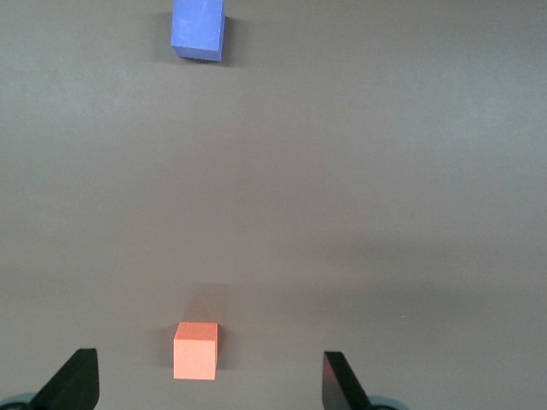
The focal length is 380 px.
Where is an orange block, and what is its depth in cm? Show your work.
Pixel: (195, 338)
Edges: (194, 378), (196, 323)
Span in the image = sqrt((196 - 194)^2 + (378 - 323)^2) = 55 px
True span: about 7.9 cm
Depth = focal length * true span / span in the image = 380 * 7.9 / 55 = 54.6 cm
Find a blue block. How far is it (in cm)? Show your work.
Pixel: (198, 16)
Edges: (172, 25), (223, 29)
Span in the image = sqrt((223 - 172)^2 + (29 - 25)^2) = 51 px
True span: about 6.3 cm
Depth = focal length * true span / span in the image = 380 * 6.3 / 51 = 46.9 cm
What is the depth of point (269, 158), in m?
0.549
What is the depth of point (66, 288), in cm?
58.4
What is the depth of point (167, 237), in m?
0.570
